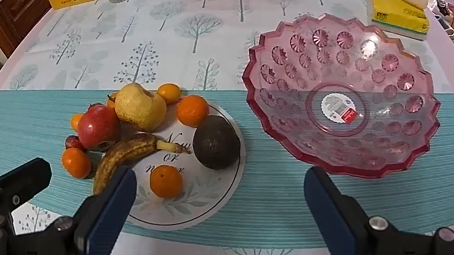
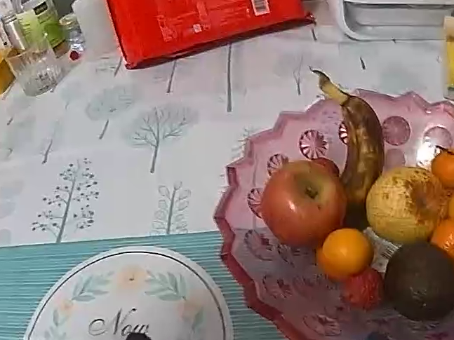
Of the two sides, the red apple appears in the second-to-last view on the left.
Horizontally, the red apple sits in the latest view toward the right.
